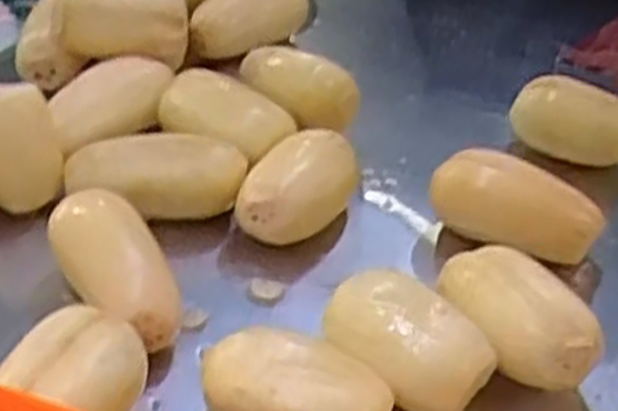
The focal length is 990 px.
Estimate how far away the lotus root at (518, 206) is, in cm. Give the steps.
Edge pixels: (431, 178), (604, 230)
True size ≈ 15.4 cm
Size in pixels = √((604 - 431)² + (230 - 178)²) = 181 px
Distance from the camera = focal length × true size / size in pixels = 990 × 15.4 / 181 = 84.2 cm
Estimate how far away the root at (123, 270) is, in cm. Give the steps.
Edge pixels: (73, 193), (164, 348)
True size ≈ 13.6 cm
Size in pixels = √((164 - 73)² + (348 - 193)²) = 180 px
Distance from the camera = focal length × true size / size in pixels = 990 × 13.6 / 180 = 74.8 cm
